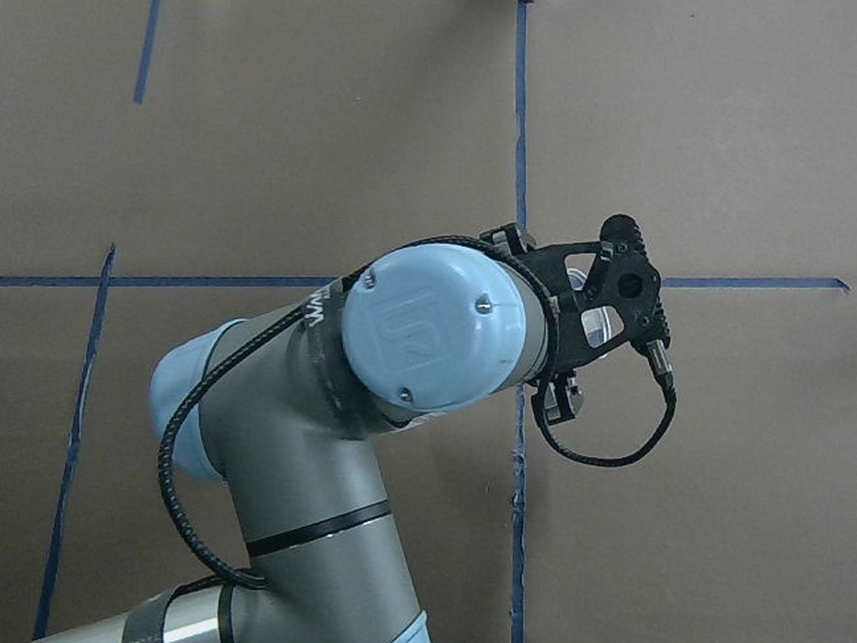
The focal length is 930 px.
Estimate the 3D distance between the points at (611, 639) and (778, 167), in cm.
50.1
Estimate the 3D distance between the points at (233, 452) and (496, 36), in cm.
68.7
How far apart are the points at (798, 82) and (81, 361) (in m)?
0.771
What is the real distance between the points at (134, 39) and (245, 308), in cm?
35.0
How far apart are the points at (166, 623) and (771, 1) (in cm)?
90.1
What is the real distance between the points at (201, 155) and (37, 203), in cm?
16.8
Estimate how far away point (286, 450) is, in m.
0.453
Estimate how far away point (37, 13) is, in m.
1.013
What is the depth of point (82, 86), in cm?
97.4
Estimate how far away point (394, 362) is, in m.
0.418
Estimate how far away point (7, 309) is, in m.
0.886
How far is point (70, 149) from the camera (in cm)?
94.1
